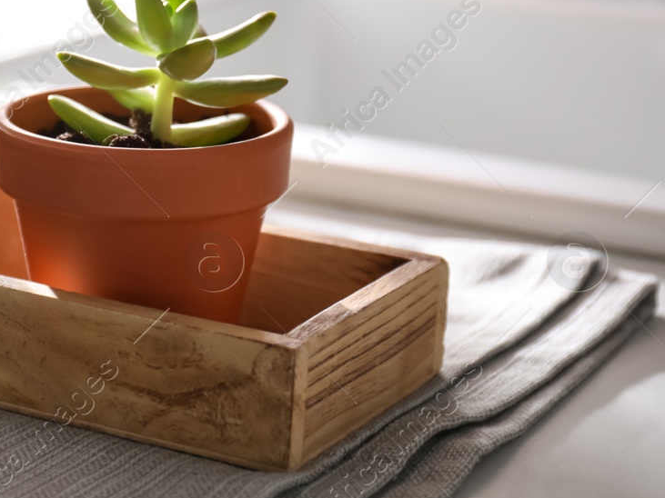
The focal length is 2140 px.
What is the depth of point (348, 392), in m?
0.630
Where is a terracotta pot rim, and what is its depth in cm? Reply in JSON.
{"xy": [83, 148], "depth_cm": 63.2}
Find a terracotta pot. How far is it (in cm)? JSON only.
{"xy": [141, 206], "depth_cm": 63.2}
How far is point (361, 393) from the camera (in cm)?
63.7
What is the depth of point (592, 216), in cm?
83.1
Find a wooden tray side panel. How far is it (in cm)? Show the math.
Position in the image: (371, 352)
Endpoints: (294, 461), (443, 260)
Apparent span = sqrt((443 - 294)^2 + (461 - 260)^2) = 250 px
Real span ≈ 7.5 cm
Distance from the camera = focal length * real span / apparent span = 2140 * 7.5 / 250 = 64.2 cm
